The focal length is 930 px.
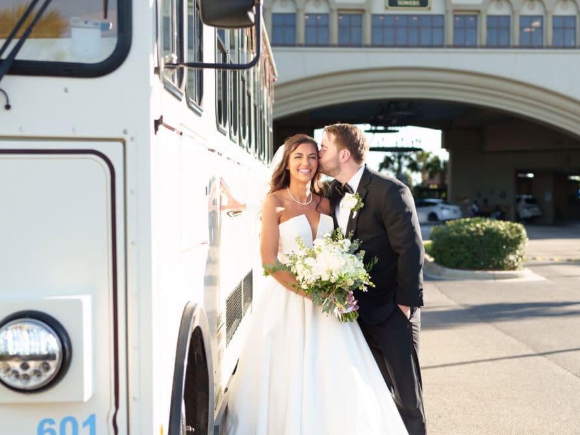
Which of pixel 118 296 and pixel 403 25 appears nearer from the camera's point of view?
pixel 118 296

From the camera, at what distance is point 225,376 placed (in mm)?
5489

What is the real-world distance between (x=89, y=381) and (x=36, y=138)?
0.75 meters

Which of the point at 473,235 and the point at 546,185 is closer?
the point at 473,235

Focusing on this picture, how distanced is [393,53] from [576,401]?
3252cm

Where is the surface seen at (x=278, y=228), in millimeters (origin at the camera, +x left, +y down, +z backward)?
(61, 61, -5075)

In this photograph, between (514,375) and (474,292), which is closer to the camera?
(514,375)

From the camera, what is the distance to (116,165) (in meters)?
2.88

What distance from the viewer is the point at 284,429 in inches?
177

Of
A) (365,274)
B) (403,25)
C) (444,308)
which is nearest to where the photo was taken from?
(365,274)

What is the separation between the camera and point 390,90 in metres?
39.4

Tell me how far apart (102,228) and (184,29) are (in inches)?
40.1

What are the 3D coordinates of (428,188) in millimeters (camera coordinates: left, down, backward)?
(-11434, -2418, -77455)

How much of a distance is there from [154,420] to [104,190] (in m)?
0.75

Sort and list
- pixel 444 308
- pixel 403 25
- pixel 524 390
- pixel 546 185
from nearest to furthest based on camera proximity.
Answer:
pixel 524 390 < pixel 444 308 < pixel 403 25 < pixel 546 185

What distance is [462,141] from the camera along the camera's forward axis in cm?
5661

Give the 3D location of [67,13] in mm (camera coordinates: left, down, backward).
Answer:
(693, -634, -2908)

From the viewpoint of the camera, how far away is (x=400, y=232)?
4869mm

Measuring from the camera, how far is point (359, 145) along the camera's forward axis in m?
5.17

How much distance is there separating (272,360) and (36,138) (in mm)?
2205

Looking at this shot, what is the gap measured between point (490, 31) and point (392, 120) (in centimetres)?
1095

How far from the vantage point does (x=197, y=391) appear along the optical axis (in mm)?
4257

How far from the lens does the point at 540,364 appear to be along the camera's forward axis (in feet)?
30.5
